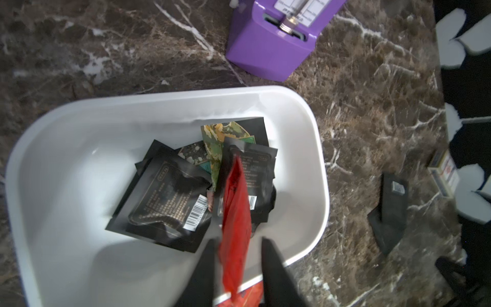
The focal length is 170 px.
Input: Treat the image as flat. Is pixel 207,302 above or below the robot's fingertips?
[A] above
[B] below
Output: B
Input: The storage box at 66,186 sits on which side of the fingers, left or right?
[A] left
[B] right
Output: A
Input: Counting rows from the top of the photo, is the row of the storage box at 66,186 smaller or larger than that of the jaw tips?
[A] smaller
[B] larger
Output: A
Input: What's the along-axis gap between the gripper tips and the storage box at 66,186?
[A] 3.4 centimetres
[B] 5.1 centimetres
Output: B
